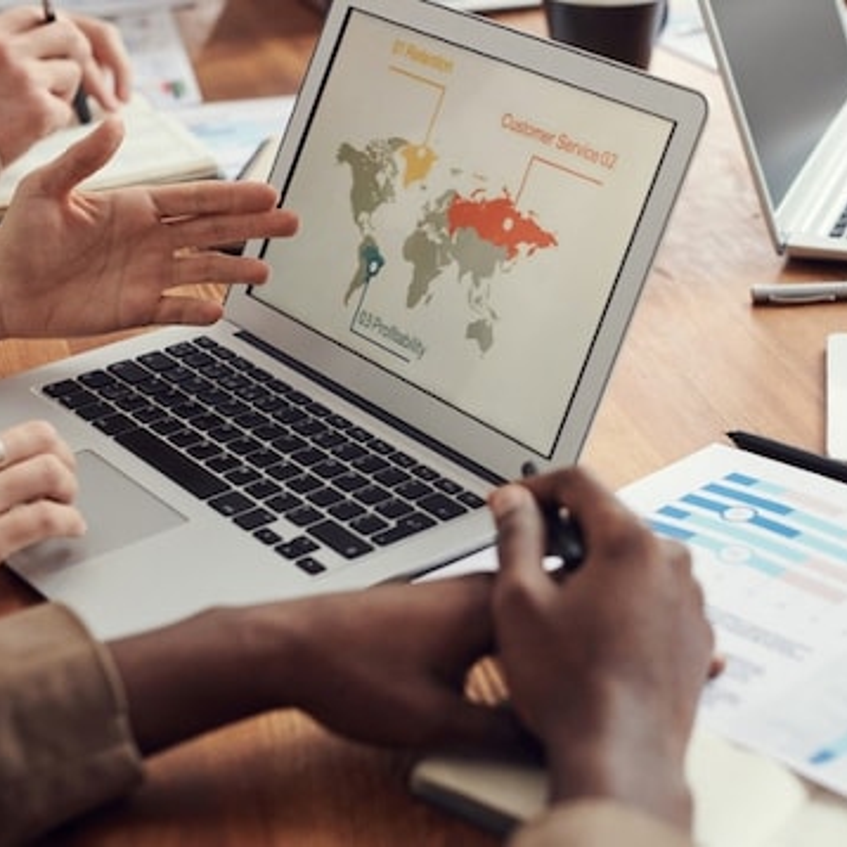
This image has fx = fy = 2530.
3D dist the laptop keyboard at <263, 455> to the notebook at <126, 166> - 0.43 m
